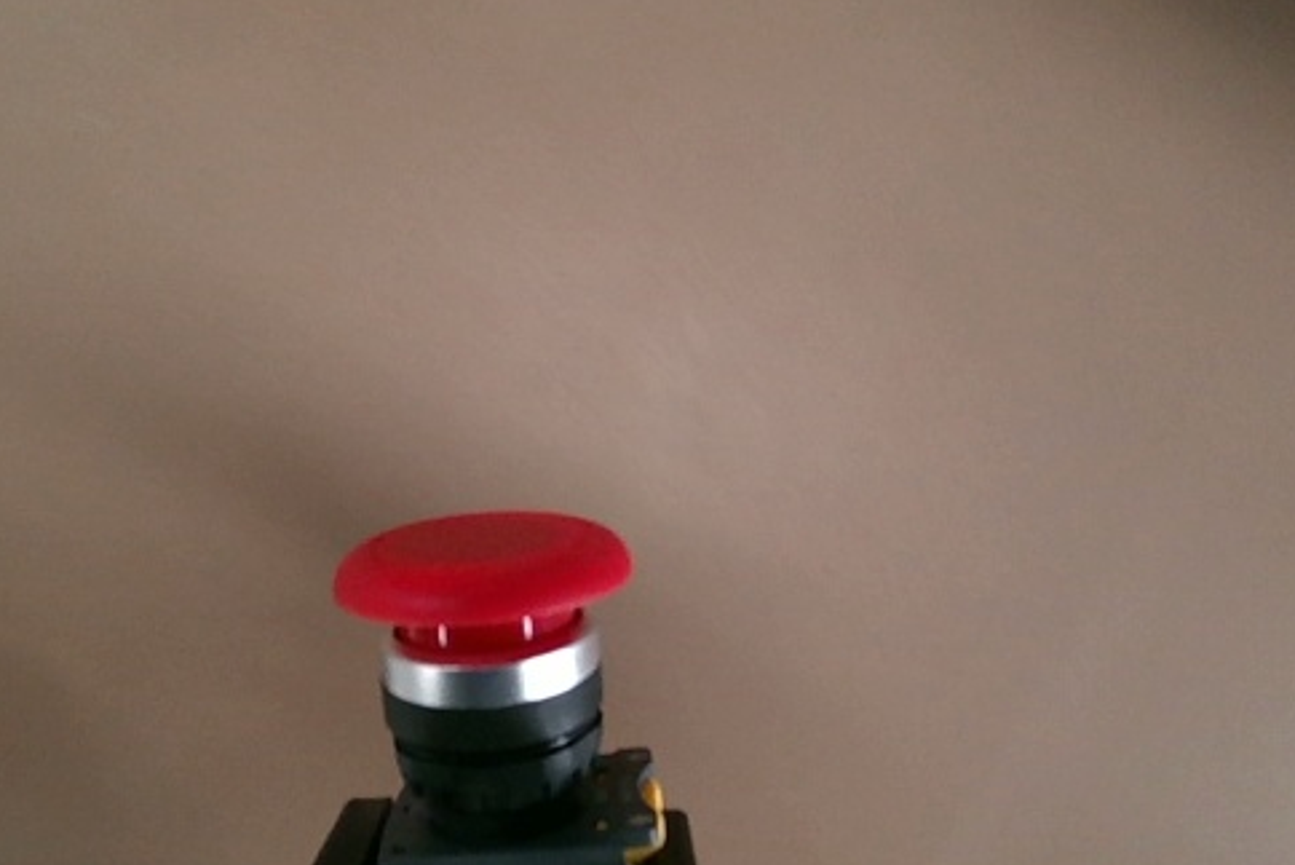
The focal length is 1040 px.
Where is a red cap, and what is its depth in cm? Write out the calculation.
Position in the image: (482, 571)
Edge pixels: (335, 591), (626, 580)
Size in the image = sqrt((626 - 335)^2 + (591 - 580)^2) = 291 px
True size ≈ 3.9 cm
Depth = focal length * true size / size in the image = 1040 * 3.9 / 291 = 13.9 cm
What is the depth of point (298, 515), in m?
0.404
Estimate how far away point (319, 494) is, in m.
0.404
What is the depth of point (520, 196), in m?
0.396
